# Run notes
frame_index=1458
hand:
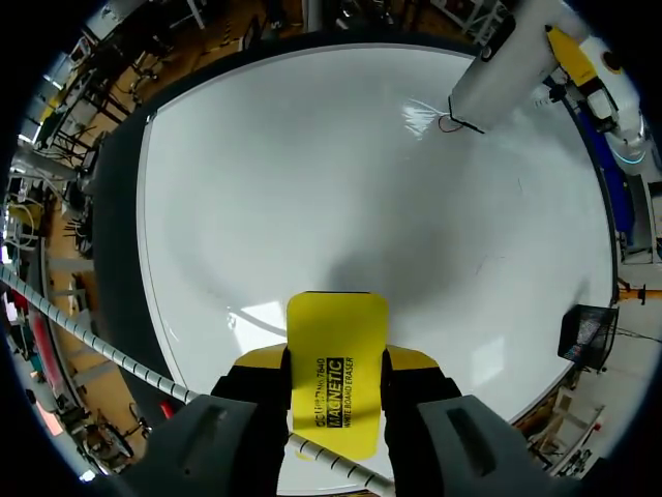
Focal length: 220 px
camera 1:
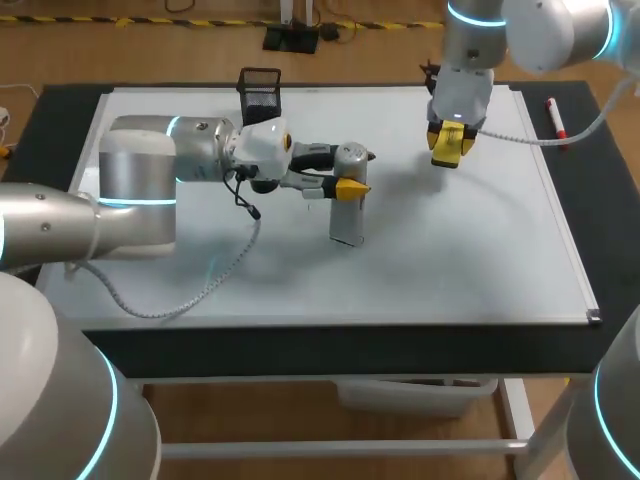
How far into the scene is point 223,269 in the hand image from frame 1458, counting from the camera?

174 mm

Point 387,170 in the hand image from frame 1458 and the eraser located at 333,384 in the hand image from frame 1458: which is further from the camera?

Point 387,170 in the hand image from frame 1458

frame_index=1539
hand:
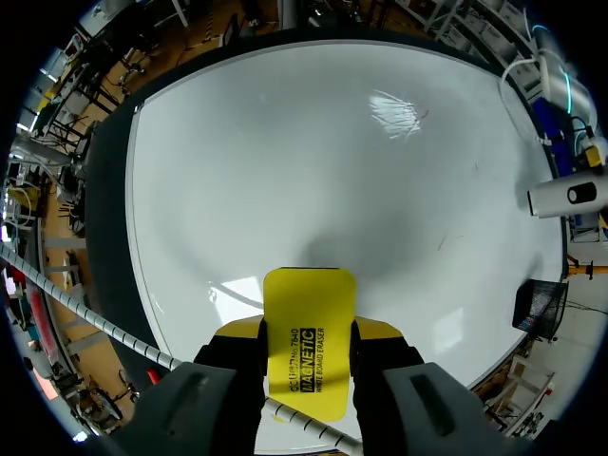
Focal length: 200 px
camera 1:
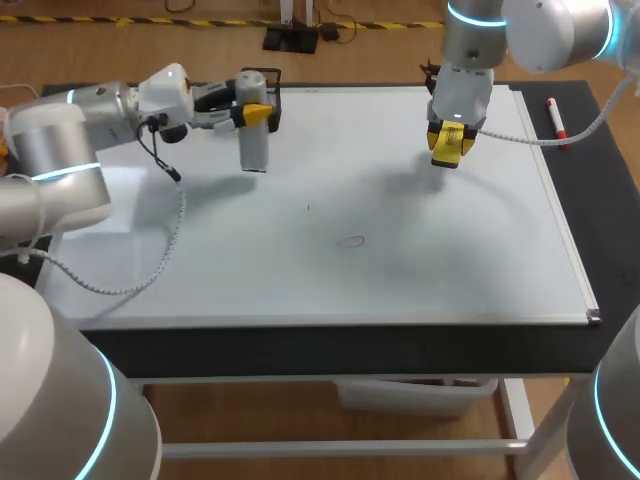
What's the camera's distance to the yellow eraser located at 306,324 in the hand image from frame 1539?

91 mm

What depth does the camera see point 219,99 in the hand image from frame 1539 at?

183 mm

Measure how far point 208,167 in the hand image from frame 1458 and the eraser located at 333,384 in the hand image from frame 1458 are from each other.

214 mm

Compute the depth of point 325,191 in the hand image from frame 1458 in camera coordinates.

179 mm

